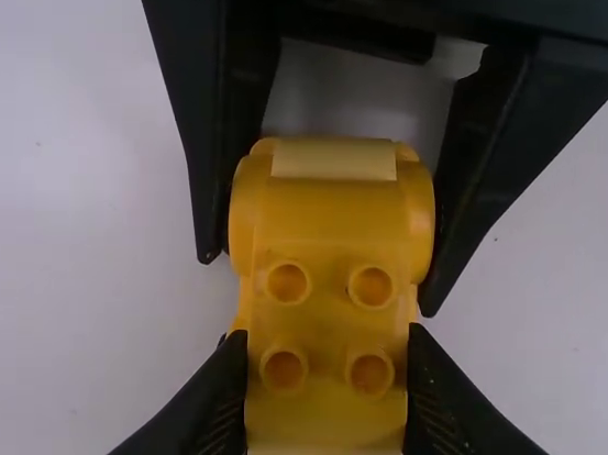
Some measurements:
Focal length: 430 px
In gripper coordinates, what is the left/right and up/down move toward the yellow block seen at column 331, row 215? 0.1 cm to the right and 3.0 cm up
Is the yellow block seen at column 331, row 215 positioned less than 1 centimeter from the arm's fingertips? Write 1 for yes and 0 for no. 0
